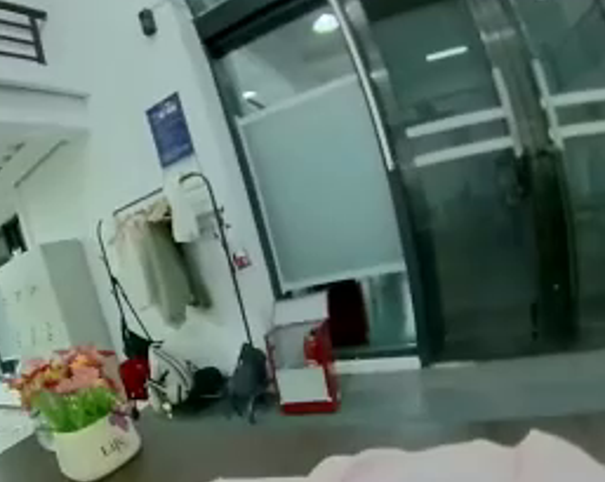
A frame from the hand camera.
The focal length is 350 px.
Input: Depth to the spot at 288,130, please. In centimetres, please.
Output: I'd estimate 246.5 cm.
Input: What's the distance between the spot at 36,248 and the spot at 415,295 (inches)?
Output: approx 109.6 in
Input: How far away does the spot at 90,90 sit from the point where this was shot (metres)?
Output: Roughly 2.505 m.
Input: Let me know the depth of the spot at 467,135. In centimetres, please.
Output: I'd estimate 210.6 cm.
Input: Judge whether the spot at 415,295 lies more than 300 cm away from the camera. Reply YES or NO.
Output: NO
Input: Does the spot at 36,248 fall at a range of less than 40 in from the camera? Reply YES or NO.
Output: NO
